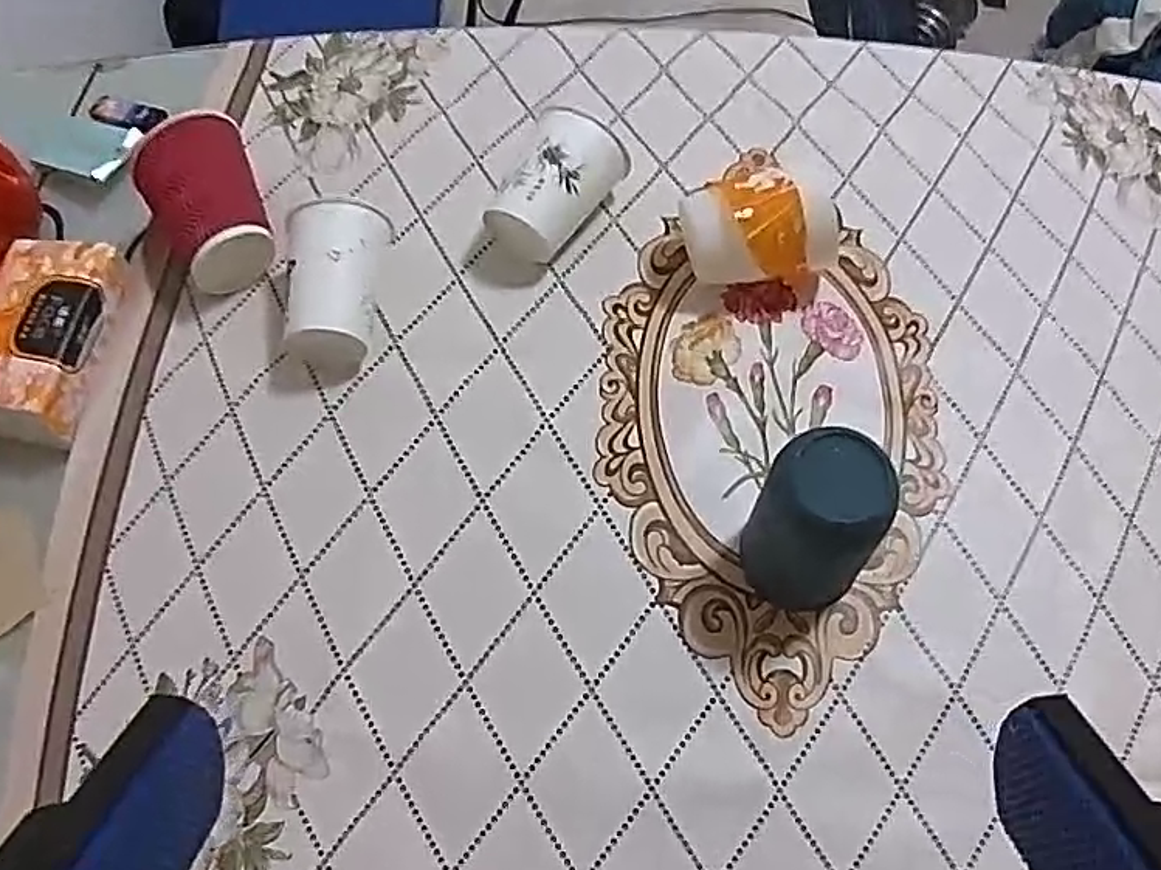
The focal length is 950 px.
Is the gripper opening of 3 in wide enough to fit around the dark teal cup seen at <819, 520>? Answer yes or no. yes
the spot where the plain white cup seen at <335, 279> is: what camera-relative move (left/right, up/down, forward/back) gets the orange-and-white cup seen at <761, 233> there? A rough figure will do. left 10 in, down 1 in, back 0 in
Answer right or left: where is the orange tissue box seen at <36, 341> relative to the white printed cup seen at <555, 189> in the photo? left
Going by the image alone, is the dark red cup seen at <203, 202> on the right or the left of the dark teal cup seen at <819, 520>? left
